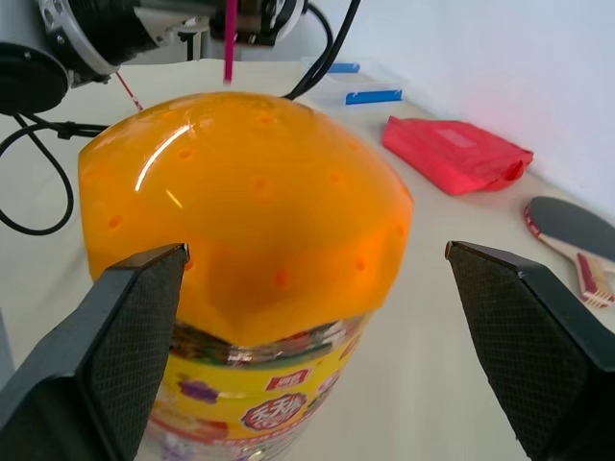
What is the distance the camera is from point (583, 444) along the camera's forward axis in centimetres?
5.9

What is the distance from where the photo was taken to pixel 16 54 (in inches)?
9.36

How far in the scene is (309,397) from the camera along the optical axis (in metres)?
0.17

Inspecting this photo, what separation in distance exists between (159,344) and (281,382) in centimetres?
7.9

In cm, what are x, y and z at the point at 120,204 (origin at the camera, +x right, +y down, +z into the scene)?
(-5.6, -0.7, 11.6)

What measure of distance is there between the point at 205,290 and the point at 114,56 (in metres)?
0.24

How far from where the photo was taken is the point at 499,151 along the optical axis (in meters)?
0.63

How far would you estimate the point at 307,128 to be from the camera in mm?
147

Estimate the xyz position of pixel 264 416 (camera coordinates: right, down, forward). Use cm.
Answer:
(-1.6, 8.4, 16.6)

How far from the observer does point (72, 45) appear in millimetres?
257

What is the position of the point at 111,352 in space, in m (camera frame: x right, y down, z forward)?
(-0.031, 0.021, 0.061)

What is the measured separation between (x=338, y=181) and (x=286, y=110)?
0.132 feet

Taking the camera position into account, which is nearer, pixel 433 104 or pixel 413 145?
pixel 413 145

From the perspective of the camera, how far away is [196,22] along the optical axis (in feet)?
0.86

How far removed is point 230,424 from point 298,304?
84 mm

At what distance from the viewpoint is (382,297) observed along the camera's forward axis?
0.14m

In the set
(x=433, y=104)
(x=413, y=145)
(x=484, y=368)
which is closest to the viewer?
(x=484, y=368)

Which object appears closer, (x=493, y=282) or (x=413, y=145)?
(x=493, y=282)

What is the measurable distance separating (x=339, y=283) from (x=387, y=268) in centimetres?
2.3

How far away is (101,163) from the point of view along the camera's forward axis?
0.13 metres

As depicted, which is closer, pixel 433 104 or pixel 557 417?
pixel 557 417

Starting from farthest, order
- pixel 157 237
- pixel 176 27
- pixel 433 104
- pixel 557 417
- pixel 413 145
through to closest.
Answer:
pixel 433 104 > pixel 413 145 > pixel 176 27 > pixel 157 237 > pixel 557 417

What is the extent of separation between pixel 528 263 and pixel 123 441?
0.276 feet
